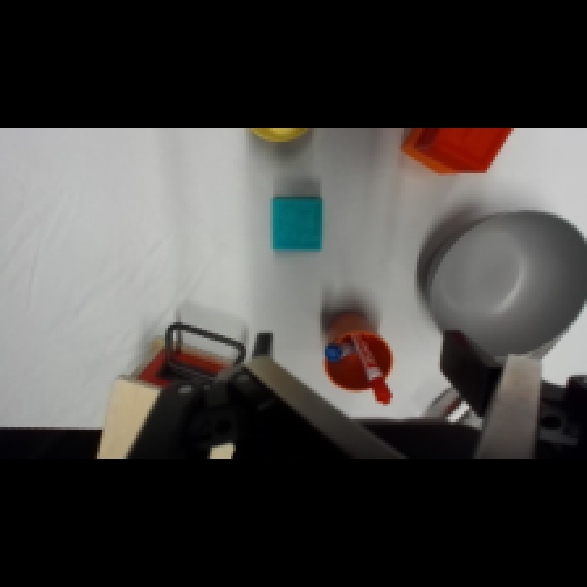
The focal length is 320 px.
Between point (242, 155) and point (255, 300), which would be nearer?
point (242, 155)

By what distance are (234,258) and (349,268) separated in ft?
0.491

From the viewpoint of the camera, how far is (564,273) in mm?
368

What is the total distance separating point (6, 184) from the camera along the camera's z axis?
1.271 feet

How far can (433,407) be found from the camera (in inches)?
18.44

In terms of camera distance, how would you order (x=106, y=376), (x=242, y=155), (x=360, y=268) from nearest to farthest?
(x=242, y=155) < (x=360, y=268) < (x=106, y=376)

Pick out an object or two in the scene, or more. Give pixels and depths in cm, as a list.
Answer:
- cube (297, 221): 34.4 cm
- bowl (504, 281): 40.4 cm

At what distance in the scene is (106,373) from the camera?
0.468 m

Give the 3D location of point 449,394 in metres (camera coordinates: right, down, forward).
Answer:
(0.225, 0.141, 0.461)

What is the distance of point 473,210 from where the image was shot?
15.13 inches

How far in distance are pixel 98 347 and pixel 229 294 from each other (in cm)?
21.1

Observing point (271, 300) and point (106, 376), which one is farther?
point (106, 376)

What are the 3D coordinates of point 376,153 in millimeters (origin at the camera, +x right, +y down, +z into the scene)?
(94, -167, 367)

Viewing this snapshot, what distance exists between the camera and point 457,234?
0.353m

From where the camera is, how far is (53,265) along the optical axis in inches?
16.47

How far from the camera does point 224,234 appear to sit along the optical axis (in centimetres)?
40.0

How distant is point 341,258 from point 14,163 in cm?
41.2

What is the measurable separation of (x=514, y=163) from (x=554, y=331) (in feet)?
0.663
